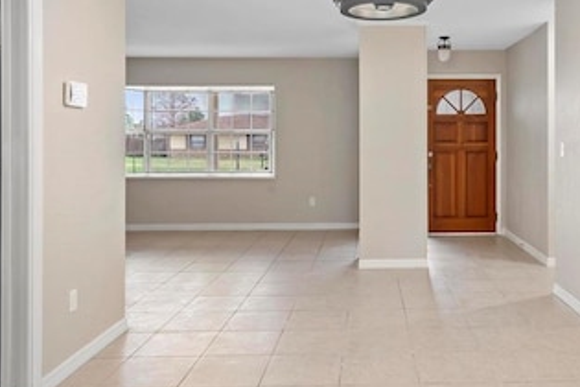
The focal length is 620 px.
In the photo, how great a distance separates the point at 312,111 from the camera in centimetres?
865

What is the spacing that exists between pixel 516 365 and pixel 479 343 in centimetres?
40

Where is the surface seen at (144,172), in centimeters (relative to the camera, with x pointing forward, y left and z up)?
(903, 197, 31)

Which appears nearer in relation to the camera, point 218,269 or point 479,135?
point 218,269

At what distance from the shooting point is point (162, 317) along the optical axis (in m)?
4.71

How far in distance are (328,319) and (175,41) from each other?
13.9 feet

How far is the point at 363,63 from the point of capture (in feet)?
19.4

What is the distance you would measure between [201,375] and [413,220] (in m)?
3.09

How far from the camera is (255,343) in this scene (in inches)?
159

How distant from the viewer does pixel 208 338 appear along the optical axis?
4.20m

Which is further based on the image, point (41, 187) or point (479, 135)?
point (479, 135)

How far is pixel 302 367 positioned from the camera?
357cm

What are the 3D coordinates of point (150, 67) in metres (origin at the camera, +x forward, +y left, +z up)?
(8.89, 1.89, 1.76)

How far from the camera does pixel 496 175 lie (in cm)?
778

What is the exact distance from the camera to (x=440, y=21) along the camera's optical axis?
5744 mm

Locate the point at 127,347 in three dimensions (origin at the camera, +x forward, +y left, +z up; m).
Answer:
(4.08, 0.96, -0.93)

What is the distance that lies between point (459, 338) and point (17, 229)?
2.57 meters

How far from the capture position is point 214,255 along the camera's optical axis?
282 inches

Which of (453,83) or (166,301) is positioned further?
(453,83)

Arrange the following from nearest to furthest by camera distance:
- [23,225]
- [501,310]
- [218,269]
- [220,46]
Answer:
[23,225], [501,310], [218,269], [220,46]

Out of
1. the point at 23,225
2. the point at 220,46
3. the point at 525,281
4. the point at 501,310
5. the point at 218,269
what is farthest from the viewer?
the point at 220,46

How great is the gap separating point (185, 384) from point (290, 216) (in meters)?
5.44

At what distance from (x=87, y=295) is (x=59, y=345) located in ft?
1.18
